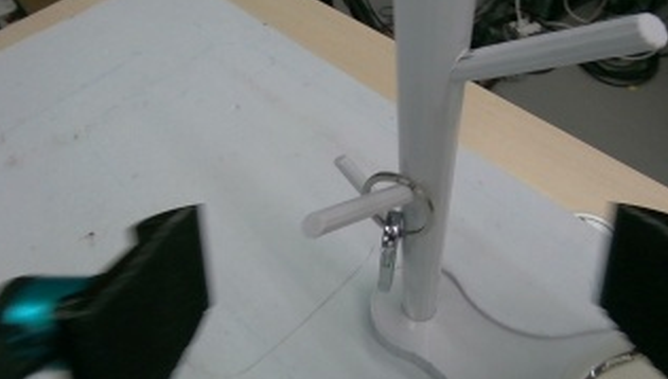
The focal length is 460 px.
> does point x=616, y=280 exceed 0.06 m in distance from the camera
Yep.
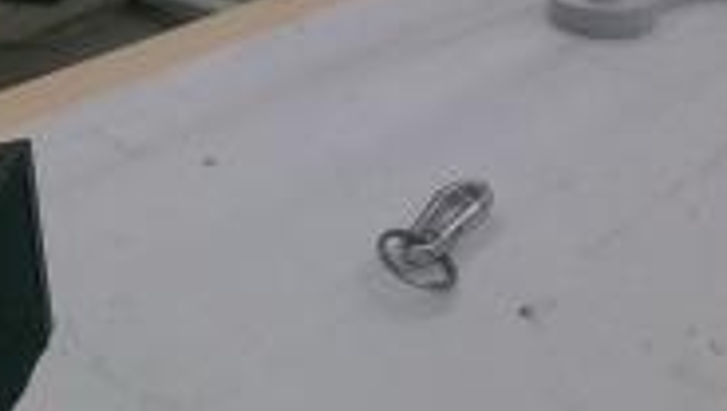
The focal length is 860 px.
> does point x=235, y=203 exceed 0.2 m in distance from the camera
Yep.
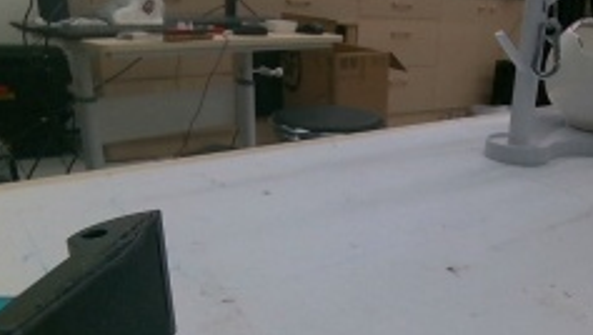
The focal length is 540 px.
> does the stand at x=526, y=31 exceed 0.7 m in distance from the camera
Nope.
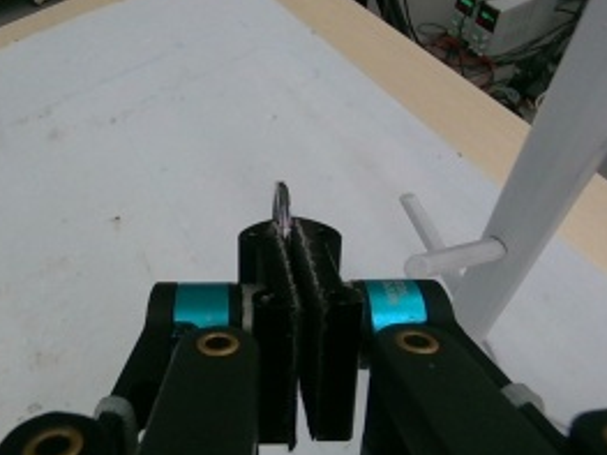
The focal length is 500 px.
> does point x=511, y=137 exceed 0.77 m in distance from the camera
Nope.
